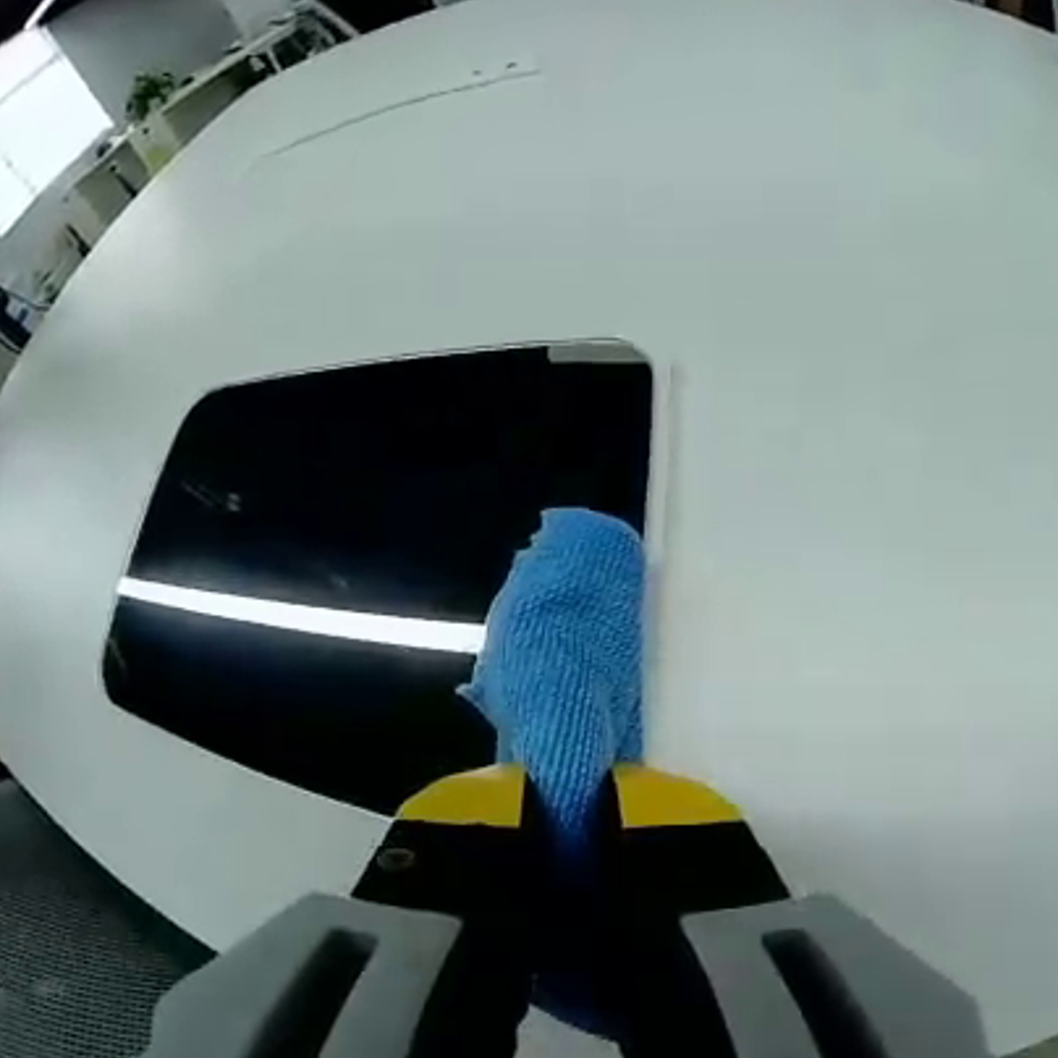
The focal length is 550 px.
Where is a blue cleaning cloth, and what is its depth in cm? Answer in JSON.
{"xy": [556, 669], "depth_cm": 10.2}
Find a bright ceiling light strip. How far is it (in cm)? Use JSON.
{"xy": [360, 627], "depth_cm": 15.7}
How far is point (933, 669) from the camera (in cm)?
11.5
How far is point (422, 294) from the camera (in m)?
0.222
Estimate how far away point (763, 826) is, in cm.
11.2
